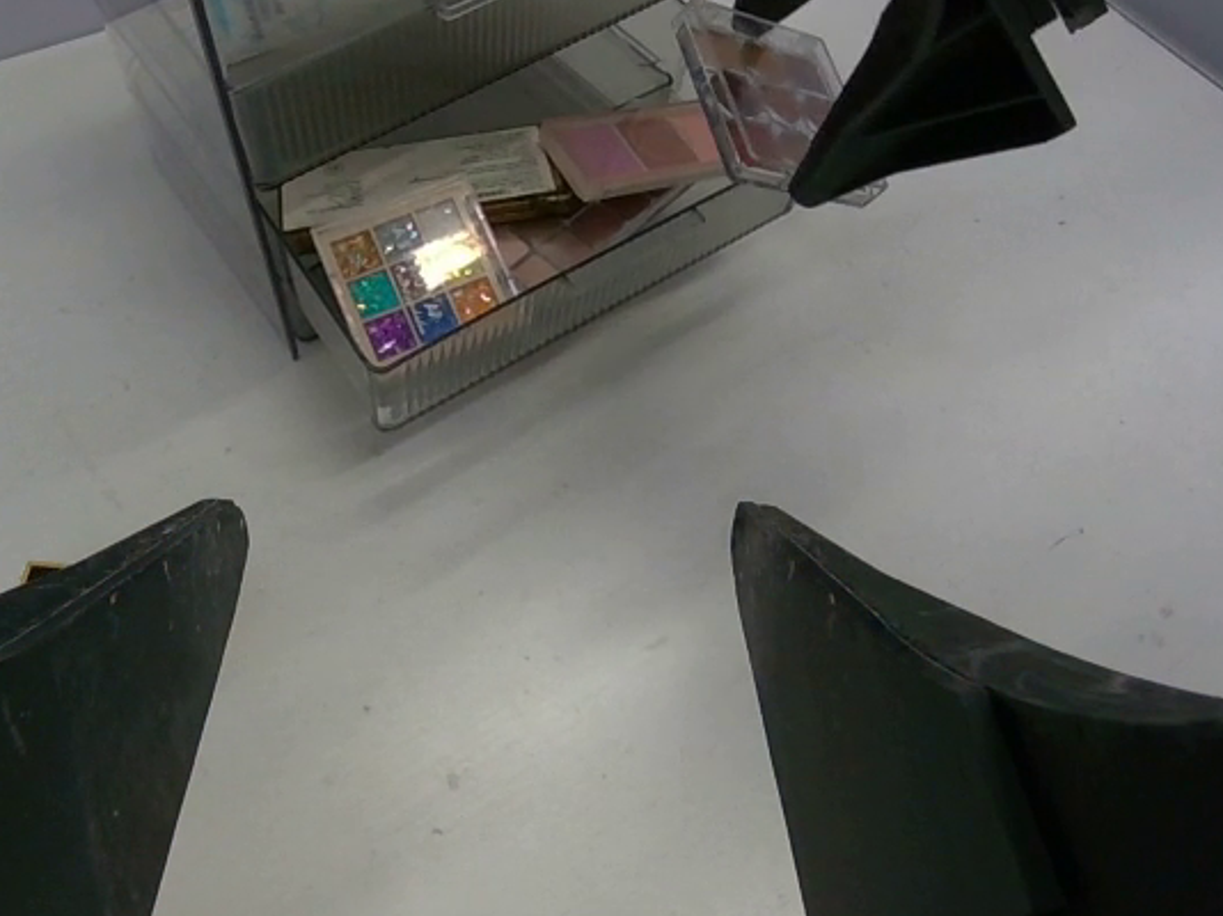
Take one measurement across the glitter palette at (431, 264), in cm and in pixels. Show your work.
Real size ≈ 7.0 cm
Edges: (341, 303), (492, 239)
Apparent size = √((492 − 341)² + (303 − 239)²) = 164 px
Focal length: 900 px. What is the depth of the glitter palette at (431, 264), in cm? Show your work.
Distance from the camera = focal length × real size / apparent size = 900 × 7.0 / 164 = 38.4 cm
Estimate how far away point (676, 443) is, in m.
0.435
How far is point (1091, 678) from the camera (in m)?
0.077
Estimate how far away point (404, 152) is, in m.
0.404
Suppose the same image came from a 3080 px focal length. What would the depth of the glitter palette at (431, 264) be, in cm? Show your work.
Distance from the camera = focal length × real size / apparent size = 3080 × 7.0 / 164 = 131.5 cm
